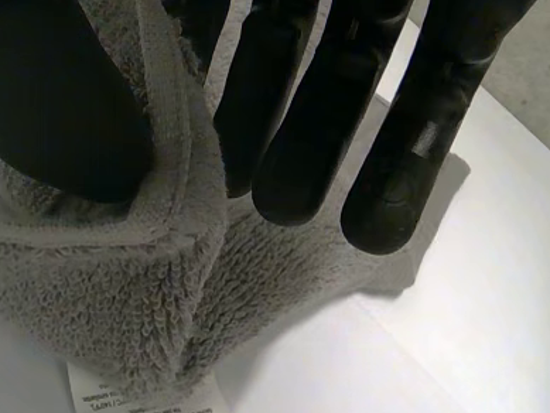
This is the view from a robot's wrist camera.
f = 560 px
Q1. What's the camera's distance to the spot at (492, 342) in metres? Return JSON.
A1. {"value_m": 0.292}

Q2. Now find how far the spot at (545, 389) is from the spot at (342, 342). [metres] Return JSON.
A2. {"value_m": 0.141}

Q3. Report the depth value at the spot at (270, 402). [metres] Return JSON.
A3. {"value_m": 0.176}

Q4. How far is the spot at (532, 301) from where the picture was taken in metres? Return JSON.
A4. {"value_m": 0.357}

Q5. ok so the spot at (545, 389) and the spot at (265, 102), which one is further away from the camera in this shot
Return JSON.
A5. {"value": "spot at (545, 389)"}

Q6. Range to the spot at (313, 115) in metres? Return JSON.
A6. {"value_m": 0.128}

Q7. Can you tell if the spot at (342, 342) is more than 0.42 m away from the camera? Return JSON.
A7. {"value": false}

